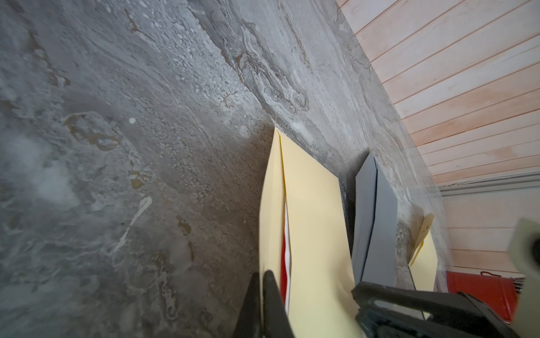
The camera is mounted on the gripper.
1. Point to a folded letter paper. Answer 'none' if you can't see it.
column 288, row 252
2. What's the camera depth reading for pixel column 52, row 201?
It's roughly 3.1 inches from the lens.
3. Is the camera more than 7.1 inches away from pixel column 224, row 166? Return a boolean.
false
